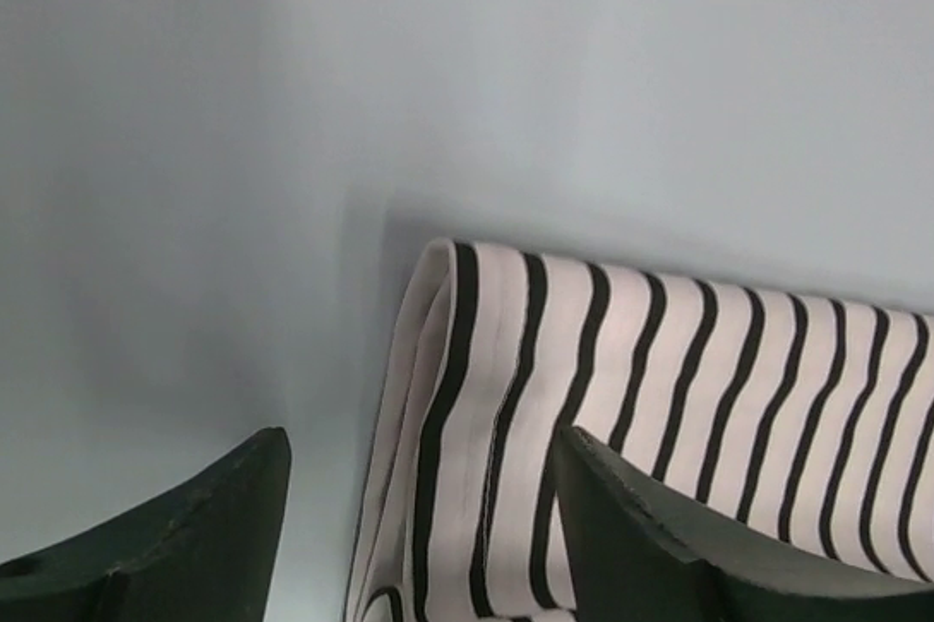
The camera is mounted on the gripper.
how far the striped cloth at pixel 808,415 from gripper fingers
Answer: around 13.4 centimeters
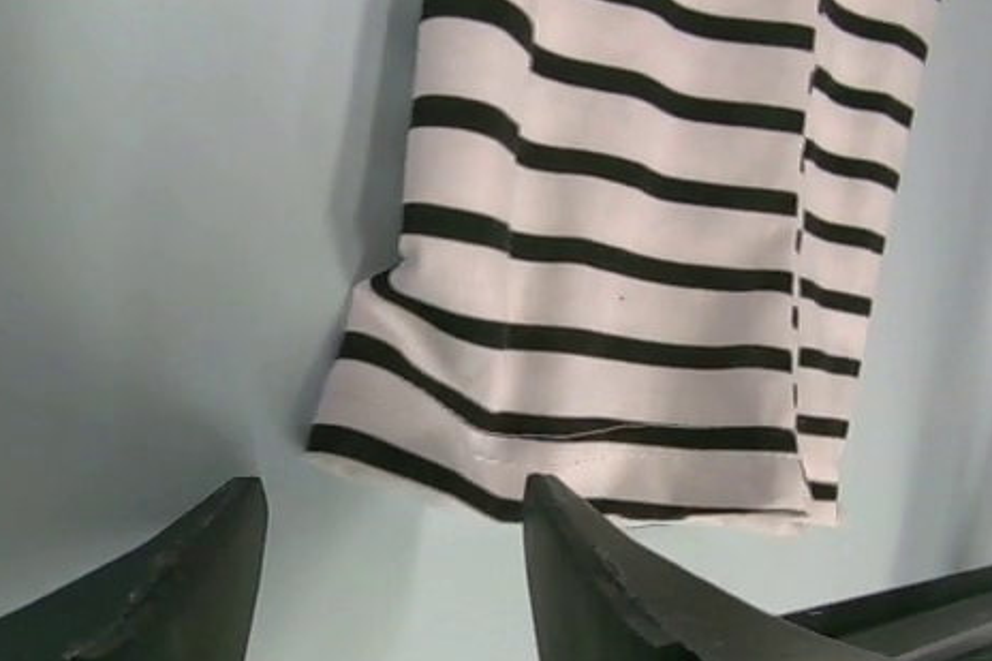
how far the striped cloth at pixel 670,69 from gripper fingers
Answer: around 11.6 centimeters
